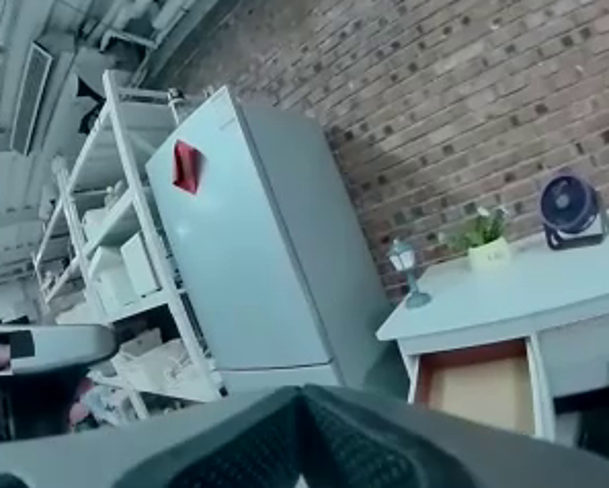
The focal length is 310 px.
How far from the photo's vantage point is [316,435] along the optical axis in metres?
0.095

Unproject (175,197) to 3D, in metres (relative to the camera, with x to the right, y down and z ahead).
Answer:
(-0.441, -0.157, 1.003)

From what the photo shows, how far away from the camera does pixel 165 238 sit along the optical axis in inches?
44.36

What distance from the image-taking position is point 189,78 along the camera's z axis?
1.717 meters

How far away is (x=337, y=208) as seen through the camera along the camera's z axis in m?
1.126

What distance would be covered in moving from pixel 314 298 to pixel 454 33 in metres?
1.046

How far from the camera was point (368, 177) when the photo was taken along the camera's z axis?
124.7cm

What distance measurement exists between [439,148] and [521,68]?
0.405m

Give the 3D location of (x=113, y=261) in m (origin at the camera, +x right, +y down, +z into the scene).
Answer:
(-0.998, 0.095, 1.470)

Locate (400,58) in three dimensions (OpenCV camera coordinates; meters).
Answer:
(0.373, -0.712, 1.057)

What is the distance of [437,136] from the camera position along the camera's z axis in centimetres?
105.9

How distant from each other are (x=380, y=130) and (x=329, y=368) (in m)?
0.902

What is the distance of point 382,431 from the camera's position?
0.074 meters

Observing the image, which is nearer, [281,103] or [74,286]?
[281,103]

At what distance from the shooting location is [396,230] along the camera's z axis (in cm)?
122.6

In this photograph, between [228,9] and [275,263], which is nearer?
[275,263]

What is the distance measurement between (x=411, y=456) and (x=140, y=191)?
3.991ft

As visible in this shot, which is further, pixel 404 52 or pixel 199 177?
pixel 404 52

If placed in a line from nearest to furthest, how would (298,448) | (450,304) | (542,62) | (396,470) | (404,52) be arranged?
(396,470) → (298,448) → (450,304) → (542,62) → (404,52)

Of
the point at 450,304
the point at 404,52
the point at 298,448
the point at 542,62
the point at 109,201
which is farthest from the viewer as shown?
the point at 109,201

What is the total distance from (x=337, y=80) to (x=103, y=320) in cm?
180.4

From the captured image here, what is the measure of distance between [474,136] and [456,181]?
0.175 metres

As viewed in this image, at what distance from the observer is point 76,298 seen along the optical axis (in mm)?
2576
